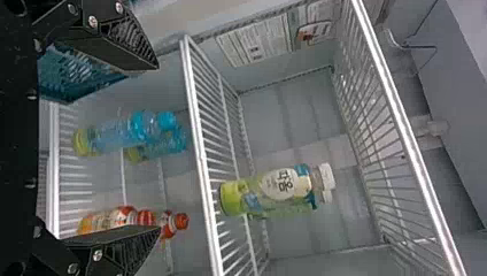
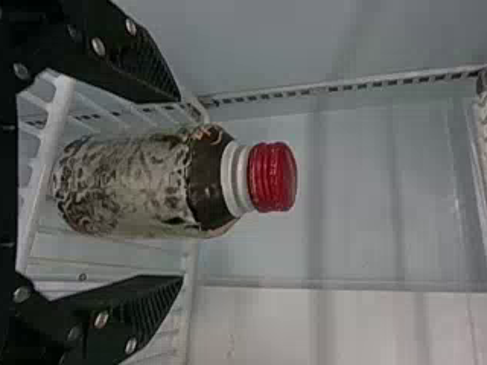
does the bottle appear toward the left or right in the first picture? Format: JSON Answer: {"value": "left"}
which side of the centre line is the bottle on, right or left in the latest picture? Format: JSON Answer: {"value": "left"}
